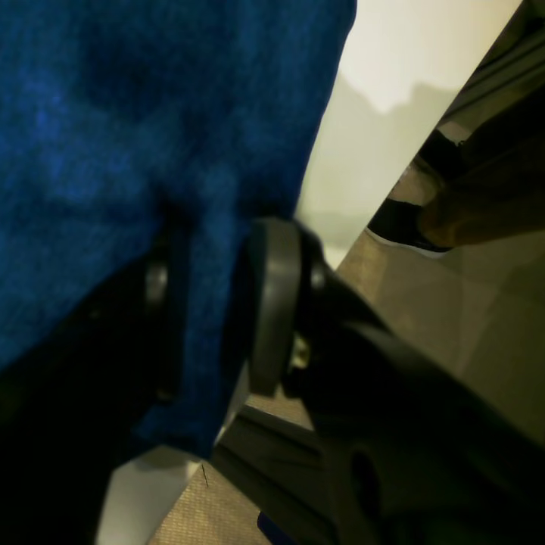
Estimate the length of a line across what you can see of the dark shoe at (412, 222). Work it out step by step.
Real span ≈ 11.6 cm
Edge pixels: (406, 246), (418, 206)
Apparent span = √((418 - 406)² + (246 - 206)²) = 42 px
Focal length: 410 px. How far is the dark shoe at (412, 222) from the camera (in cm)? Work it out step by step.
Depth = focal length · real span / apparent span = 410 · 11.6 / 42 = 113.2 cm
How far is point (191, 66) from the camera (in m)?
0.138
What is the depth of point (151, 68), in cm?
13.3
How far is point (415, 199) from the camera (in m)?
1.187
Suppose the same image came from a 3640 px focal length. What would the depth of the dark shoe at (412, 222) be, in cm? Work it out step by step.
Depth = focal length · real span / apparent span = 3640 · 11.6 / 42 = 1005.3 cm
